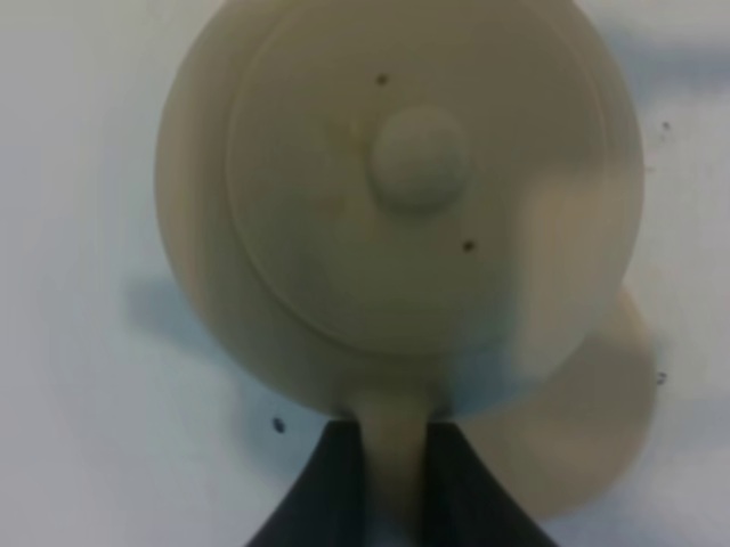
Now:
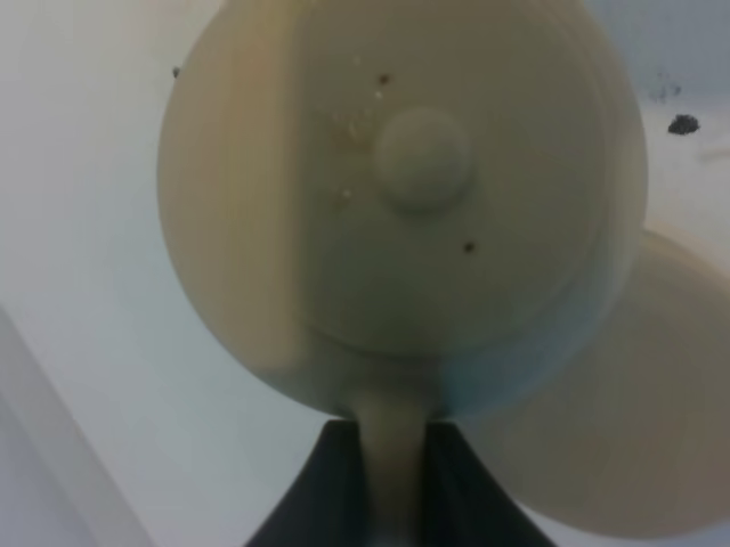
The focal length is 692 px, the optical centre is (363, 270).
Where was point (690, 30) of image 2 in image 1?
[636, 58]
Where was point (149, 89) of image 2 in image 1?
out of view
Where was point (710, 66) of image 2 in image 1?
[644, 95]
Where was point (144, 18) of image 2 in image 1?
out of view
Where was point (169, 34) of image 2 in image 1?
out of view
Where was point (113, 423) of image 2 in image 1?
out of view
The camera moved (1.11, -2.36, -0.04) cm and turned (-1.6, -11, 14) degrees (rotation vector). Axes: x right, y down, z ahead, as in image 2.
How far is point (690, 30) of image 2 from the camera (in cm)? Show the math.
Same point in image 1: (636, 58)
Lens distortion: small
Corrected for the turn = (636, 58) rotated by (1.6, 11, -14) degrees = (735, -68)
Parallax in y = -68 − 30 = -98 px
Pixels from centre = -68 − 270 = -338 px
Depth = (focal length × move down − pixels from centre × move ahead) ÷ parallax = (692 × (-2.36) − (-338) × (-0.04)) ÷ (-98) = (-1633.12 − 13.52) ÷ (-98) = -1646.64 ÷ (-98) = 16.8 cm
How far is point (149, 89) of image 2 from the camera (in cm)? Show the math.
Same point in image 1: out of view, so can't triangulate
Depth by eye ≈ 27.0 cm
